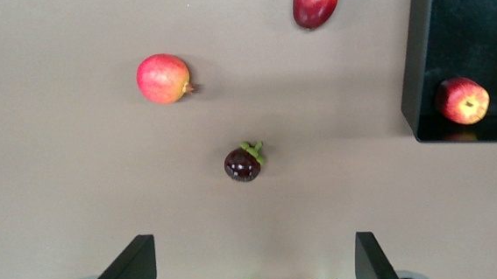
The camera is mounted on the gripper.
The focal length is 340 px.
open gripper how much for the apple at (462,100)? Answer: About 74 millimeters
